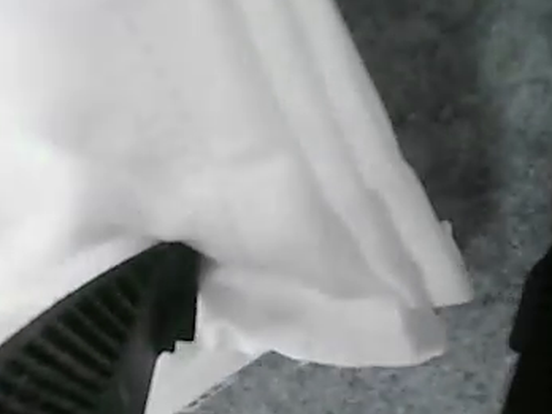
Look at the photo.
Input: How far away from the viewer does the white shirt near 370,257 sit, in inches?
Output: About 5 in.
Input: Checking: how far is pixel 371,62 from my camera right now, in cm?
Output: About 10 cm.
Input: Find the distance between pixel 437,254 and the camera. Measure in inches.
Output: About 5 in.
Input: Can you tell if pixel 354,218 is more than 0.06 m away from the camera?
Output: Yes.
